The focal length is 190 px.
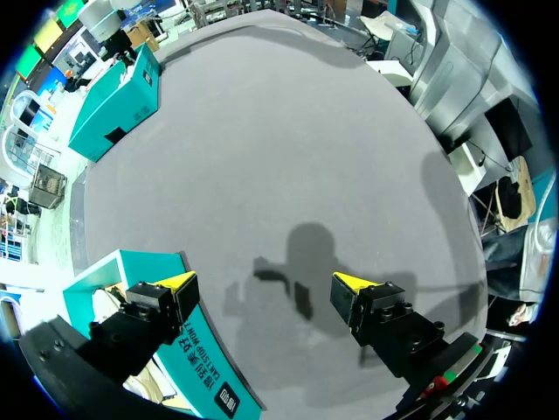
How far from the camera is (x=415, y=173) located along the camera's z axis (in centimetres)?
28.3

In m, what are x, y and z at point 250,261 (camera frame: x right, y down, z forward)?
(-0.037, 0.081, 0.280)

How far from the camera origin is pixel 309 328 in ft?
0.807

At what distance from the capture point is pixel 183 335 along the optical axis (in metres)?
0.187

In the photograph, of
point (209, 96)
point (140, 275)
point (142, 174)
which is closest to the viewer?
point (140, 275)

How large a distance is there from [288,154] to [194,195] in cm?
18.4

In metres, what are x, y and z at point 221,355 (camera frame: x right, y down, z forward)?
(-0.089, 0.249, 0.233)

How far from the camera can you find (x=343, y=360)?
224 millimetres

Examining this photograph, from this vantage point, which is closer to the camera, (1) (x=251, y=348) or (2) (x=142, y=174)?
(1) (x=251, y=348)

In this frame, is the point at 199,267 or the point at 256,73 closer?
the point at 199,267

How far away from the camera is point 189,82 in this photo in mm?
401

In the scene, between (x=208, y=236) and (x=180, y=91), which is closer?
(x=208, y=236)

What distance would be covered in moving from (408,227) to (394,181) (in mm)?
87

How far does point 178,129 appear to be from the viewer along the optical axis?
1.172 ft

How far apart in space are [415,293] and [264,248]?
0.290 m

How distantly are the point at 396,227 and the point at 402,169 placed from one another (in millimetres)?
117

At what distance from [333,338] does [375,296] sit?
24.8cm

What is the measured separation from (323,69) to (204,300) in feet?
1.888

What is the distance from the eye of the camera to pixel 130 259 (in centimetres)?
16.9

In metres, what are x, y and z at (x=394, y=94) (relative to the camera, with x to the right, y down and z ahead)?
(0.309, -0.293, 0.330)

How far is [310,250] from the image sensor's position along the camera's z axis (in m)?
0.275

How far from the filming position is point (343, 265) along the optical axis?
264 mm

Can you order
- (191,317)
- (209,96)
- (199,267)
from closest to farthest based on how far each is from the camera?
(191,317) → (199,267) → (209,96)
